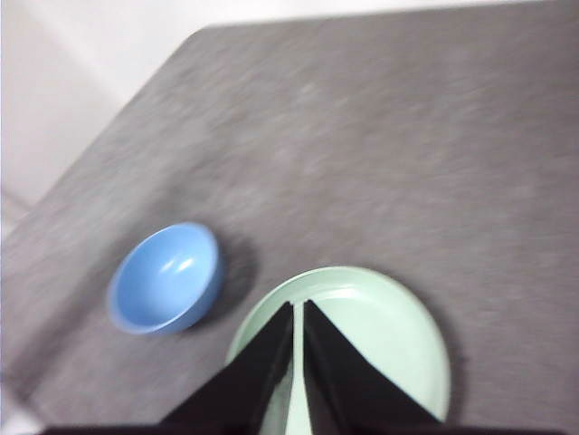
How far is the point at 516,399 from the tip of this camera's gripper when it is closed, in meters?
0.275

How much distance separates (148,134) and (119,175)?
0.326 ft

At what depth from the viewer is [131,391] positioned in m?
0.446

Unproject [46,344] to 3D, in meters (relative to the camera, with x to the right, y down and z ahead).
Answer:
(-0.328, 0.168, 0.537)

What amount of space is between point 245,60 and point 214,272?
501 mm

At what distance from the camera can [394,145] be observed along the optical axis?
1.683ft

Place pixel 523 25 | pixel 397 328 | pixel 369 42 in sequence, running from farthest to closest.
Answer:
pixel 369 42, pixel 523 25, pixel 397 328

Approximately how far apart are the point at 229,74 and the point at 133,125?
0.702 ft

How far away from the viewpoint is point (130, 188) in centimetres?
67.7

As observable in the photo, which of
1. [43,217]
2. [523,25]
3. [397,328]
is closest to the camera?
[397,328]

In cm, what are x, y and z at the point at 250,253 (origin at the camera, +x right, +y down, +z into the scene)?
(-5.7, 4.5, 49.8)

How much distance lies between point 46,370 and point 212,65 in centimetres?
60.8

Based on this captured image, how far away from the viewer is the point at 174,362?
0.447m

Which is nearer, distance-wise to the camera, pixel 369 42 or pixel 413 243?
pixel 413 243

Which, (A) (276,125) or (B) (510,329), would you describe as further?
(A) (276,125)

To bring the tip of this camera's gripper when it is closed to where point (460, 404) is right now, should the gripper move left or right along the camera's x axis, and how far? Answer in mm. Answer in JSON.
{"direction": "right", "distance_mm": 128}

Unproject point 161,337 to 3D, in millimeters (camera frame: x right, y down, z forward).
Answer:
(-157, 141, 475)

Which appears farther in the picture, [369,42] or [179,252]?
[369,42]

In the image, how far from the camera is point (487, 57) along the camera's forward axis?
542mm

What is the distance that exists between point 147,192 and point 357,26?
454 mm

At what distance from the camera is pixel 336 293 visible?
41.0 cm

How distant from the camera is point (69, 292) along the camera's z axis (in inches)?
22.90

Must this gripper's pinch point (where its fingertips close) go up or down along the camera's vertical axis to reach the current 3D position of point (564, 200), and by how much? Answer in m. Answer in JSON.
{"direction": "up", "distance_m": 0.044}

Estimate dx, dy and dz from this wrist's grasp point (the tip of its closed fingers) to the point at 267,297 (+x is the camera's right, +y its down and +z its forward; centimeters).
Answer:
(-3.0, 5.1, 28.2)

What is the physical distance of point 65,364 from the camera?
50.4cm

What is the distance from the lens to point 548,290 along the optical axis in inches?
13.73

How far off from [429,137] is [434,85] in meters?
0.096
